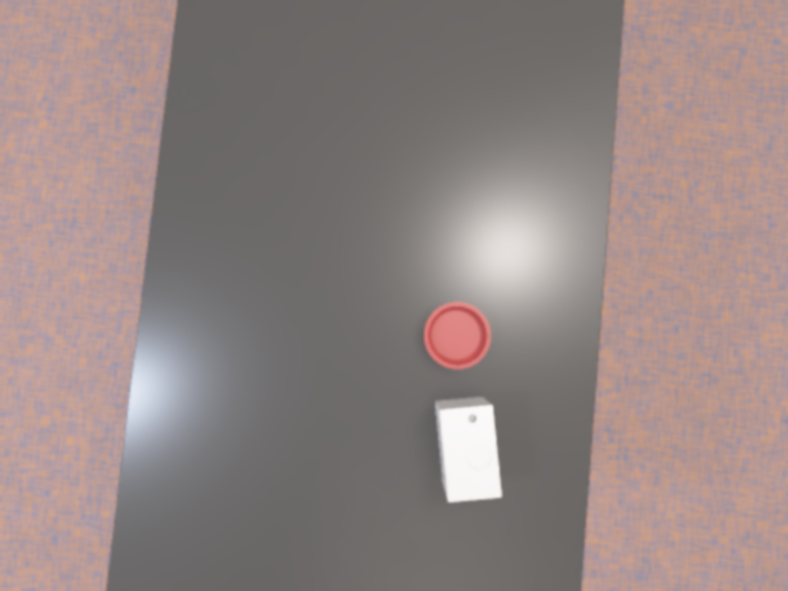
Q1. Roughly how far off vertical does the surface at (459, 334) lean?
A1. 90 deg

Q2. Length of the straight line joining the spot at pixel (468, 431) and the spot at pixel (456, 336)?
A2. 12.2 cm

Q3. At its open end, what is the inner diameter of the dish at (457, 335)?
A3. 7.5 cm

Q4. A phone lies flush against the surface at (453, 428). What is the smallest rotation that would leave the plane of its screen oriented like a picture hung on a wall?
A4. 90 deg

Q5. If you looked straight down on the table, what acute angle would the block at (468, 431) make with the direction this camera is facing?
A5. 4 deg

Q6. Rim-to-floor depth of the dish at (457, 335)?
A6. 1.5 cm

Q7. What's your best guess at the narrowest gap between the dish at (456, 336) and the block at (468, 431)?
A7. 4.1 cm

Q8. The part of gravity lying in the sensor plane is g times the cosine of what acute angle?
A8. 87 deg

